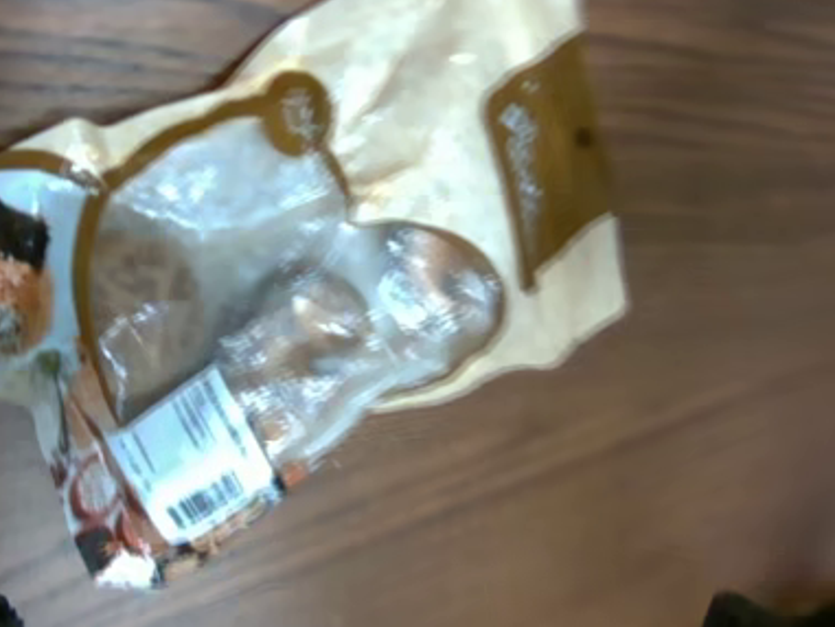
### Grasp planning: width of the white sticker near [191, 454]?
0.037 meters.

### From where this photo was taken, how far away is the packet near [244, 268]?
0.205 meters.

